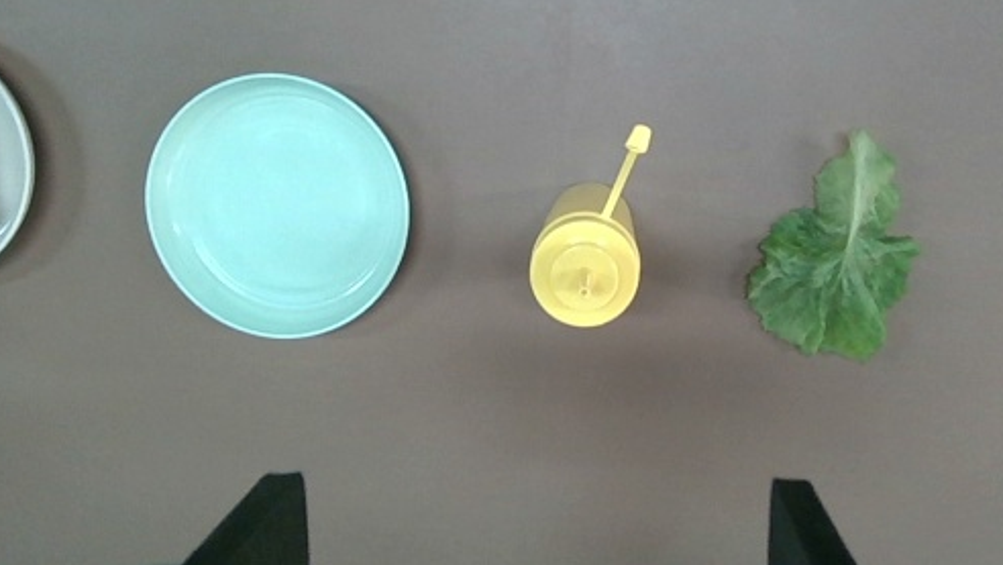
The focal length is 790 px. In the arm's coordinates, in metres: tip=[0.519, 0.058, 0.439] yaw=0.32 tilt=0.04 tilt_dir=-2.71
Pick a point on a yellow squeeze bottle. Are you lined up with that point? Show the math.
Yellow squeeze bottle: pixel (586, 249)
Spot straight below the gripper: (592, 261)
Error right in the image ≈ -0.004 m
Error up in the image ≈ 0.007 m
Image right, in the arm's axes = (cos(yaw), sin(yaw)) = (cos(0.32), sin(0.32)) = (0.949, 0.315)
Image up, in the arm's axes = (-sin(yaw), cos(yaw)) = (-0.315, 0.949)
Move = error right × image right + error up × image up = -0.004 × (0.949, 0.315) + 0.007 × (-0.315, 0.949) = (-0.006, 0.005) m
New position = tip + move = (0.519, 0.058) + (-0.006, 0.005) = (0.513, 0.063) m
Distance to move = √((-0.006)² + 0.005²) = 0.008 m
Lined up (within 0.02 m)? 0.008 < 0.02, so yes
